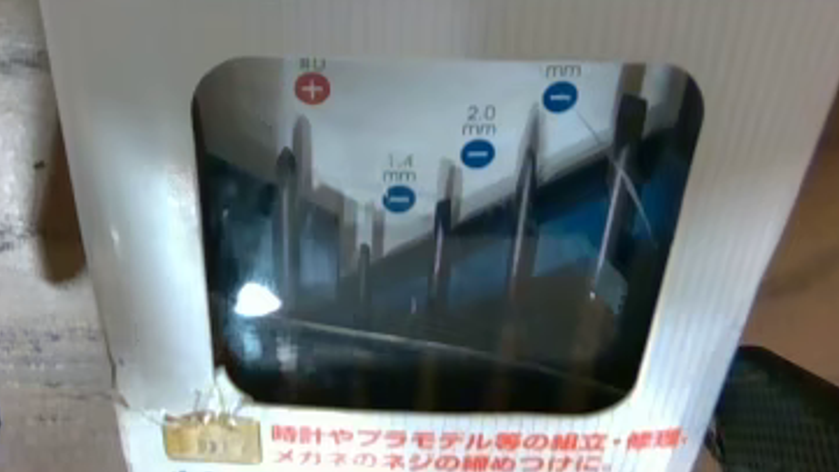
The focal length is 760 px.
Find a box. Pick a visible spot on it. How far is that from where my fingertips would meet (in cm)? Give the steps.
Where the fingertips would meet: pixel (344, 410), depth: about 9.5 cm
Box: pixel (454, 31), depth: about 6.8 cm
Ahead = object depth - fingertip depth = 6.8 - 9.5 = -2.7 cm
Right of the fingertips: about 1.0 cm
Down from the fingertips: about -4.4 cm
Straight-line distance = sqrt(ahead^2 + right^2 + down^2) = sqrt((-2.7)^2 + 1.0^2 + (-4.4)^2) = 5.3 cm
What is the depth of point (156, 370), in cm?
8.8
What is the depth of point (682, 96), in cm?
7.5
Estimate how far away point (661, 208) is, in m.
0.08
